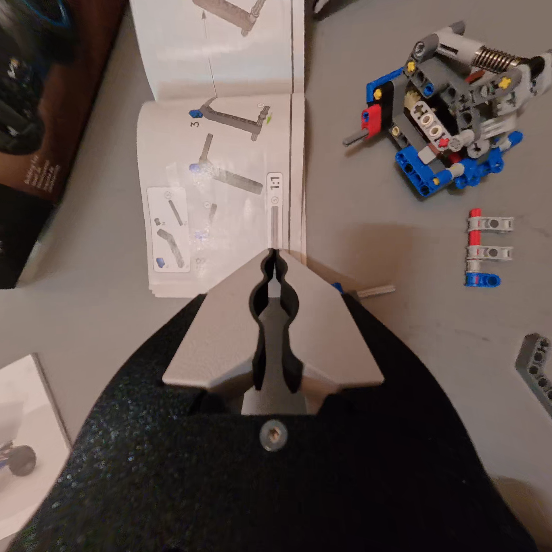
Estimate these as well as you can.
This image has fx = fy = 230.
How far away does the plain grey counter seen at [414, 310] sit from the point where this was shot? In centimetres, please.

About 14.5 centimetres from the camera.

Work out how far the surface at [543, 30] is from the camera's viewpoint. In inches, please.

5.8 inches.

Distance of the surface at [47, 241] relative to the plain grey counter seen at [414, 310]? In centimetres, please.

Somewhere around 25.7 centimetres.

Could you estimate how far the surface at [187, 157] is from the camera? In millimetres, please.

Depth: 148 millimetres.

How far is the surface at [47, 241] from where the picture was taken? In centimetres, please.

It's roughly 16.8 centimetres from the lens.

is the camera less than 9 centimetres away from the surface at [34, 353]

nope

